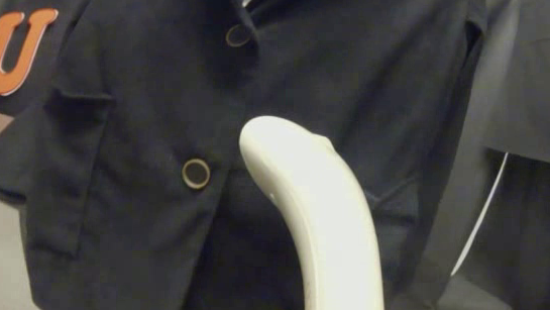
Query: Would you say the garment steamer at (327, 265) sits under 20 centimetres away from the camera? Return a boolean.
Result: True
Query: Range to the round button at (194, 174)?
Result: 24.3 centimetres.
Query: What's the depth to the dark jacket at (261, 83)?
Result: 24.7 centimetres.
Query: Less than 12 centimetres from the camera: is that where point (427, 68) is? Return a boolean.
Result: False
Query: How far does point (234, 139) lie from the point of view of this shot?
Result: 24.4 centimetres.
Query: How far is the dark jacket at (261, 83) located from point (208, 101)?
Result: 4.3 centimetres.
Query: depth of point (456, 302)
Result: 67.5 centimetres.
